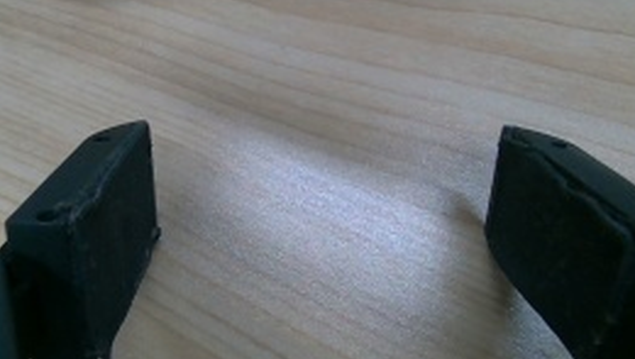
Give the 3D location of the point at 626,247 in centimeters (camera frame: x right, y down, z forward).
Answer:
(3.6, 0.8, 6.4)

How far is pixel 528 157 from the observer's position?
0.270ft

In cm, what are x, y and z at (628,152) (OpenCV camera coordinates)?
(6.7, -0.6, 11.9)

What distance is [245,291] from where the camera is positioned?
0.101 m

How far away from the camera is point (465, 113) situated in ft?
0.396

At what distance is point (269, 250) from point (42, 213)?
0.162 feet

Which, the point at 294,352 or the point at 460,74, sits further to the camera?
the point at 460,74

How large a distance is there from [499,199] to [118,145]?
0.062m

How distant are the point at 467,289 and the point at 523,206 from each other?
26 millimetres

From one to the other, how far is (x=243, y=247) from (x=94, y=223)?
42mm

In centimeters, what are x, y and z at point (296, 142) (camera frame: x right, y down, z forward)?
(-0.5, -0.8, 11.4)

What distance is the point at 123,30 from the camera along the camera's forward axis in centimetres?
12.4

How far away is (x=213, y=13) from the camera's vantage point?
0.128 meters

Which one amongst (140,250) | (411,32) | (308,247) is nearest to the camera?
(140,250)

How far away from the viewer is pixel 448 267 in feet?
0.346

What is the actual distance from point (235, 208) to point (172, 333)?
0.086 ft

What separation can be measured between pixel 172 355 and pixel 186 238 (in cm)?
2.2

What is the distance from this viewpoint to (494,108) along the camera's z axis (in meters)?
0.121

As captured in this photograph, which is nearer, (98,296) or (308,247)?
(98,296)

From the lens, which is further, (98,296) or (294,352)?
(294,352)

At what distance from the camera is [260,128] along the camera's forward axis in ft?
0.379

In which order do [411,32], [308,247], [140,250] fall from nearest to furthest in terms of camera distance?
[140,250], [308,247], [411,32]

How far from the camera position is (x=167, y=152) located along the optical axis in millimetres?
112
